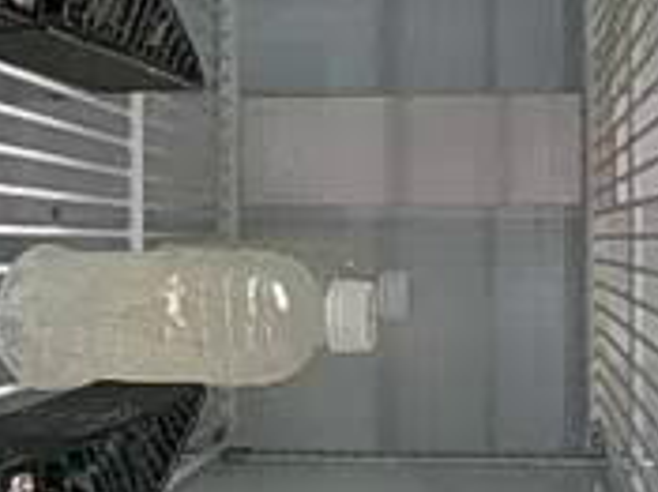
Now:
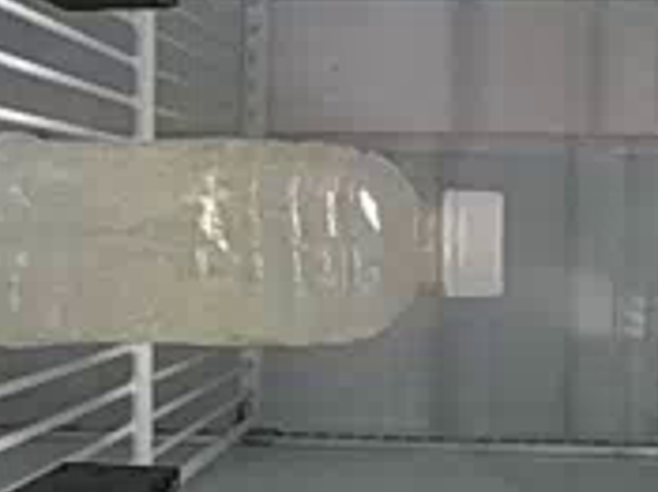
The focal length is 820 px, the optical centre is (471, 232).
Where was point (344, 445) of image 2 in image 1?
[303, 460]
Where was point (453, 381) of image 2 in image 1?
[395, 406]
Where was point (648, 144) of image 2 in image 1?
[551, 210]
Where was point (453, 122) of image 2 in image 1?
[391, 194]
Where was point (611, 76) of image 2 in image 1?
[516, 157]
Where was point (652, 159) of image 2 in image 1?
[556, 222]
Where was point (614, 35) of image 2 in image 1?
[518, 123]
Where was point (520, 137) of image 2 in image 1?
[445, 206]
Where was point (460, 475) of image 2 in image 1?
[392, 482]
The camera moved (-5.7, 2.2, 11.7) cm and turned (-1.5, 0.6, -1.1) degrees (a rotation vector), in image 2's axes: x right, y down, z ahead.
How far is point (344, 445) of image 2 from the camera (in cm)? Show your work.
In image 1: (303, 460)
Lens distortion: small
Without the rotation = (303, 460) rotated by (1.5, -0.6, 1.1) degrees = (291, 434)
Disparity in x = 291 - 344 = -53 px
Pixels from centre = 291 - 471 = -180 px
Depth = (focal length * move right - pixels from centre * move ahead) / disparity = (820 * (-5.7) - (-180) * 11.7) / (-53) = (-4674 - (-2106)) / (-53) = -2568 / (-53) = 48.5 cm
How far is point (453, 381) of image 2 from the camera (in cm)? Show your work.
In image 1: (395, 406)
Lens distortion: small
Without the rotation = (395, 406) rotated by (1.5, -0.6, 1.1) degrees = (384, 382)
Disparity in x = 384 - 453 = -69 px
Pixels from centre = 384 - 471 = -87 px
Depth = (focal length * move right - pixels from centre * move ahead) / disparity = (820 * (-5.7) - (-87) * 11.7) / (-69) = (-4674 - (-1017.9)) / (-69) = -3656.1 / (-69) = 53.0 cm
